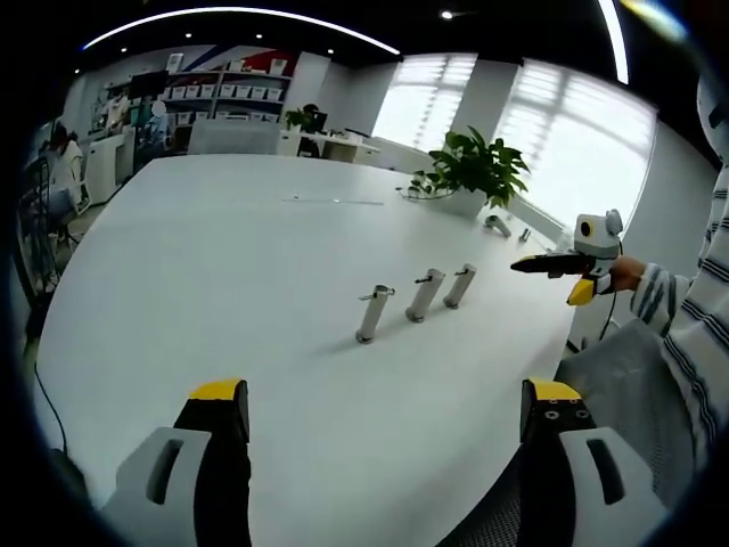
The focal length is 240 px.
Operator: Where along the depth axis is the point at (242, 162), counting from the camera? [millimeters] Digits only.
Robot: 671
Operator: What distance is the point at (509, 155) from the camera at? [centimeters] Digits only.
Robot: 72.5
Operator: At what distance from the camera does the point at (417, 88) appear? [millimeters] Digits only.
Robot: 2833
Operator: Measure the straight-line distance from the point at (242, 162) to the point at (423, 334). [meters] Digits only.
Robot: 0.814
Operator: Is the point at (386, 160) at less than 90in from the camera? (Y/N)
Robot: N.
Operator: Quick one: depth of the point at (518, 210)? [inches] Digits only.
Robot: 83.7
